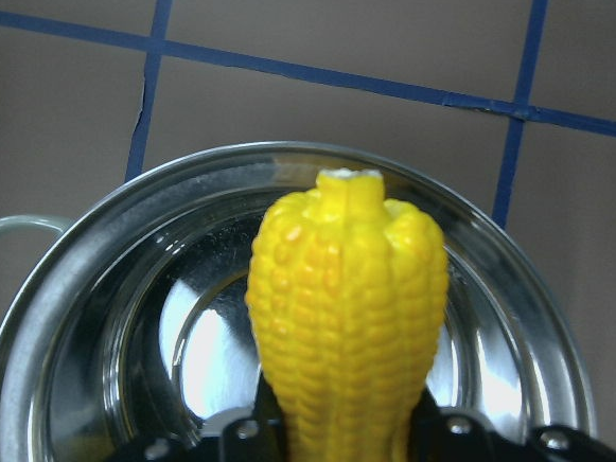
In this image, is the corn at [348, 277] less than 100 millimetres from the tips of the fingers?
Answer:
yes
